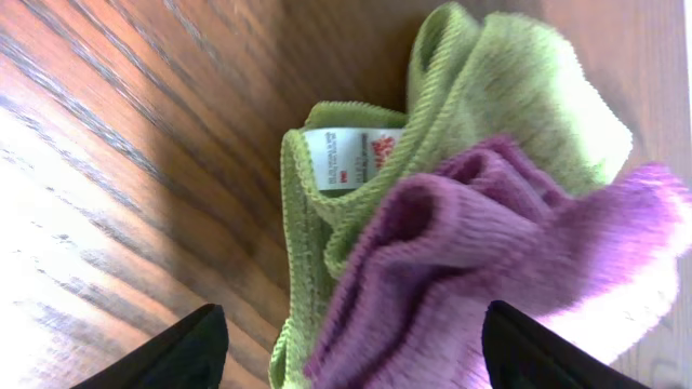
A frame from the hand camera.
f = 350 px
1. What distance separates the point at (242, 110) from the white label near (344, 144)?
3.5 cm
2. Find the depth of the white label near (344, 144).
11.8 cm
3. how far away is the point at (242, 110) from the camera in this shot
11.4 cm
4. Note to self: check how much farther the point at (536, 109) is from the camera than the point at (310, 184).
3.3 cm
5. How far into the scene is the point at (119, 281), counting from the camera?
11.1 cm
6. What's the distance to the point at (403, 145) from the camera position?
11.8 cm
